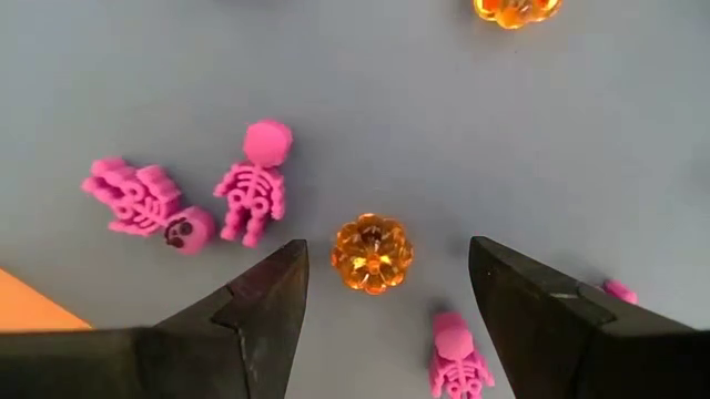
**Find the distance between the small orange pumpkin trinket at (373, 254) and point (306, 348). [cm] Just the number.**
4.3

**What's the camera depth reading for the small orange pumpkin trinket at (373, 254) in cm? Just the number.**
10.1

**Which one is more distant from the lens: point (391, 33) or point (306, 348)?**
point (306, 348)

**How far from the camera would you say point (373, 207) is in cm? Just the number.**
10.7

**How far does the camera sit from point (61, 91) in cm? Just the number.**
9.8

**Is point (412, 133) nearer than 6.7 cm to the camera or not?**
nope

**Compute the depth of point (389, 370) in camera coordinates. [cm] Just the number.**
12.1

**Estimate depth: point (150, 245). [cm] Just the number.**
10.8

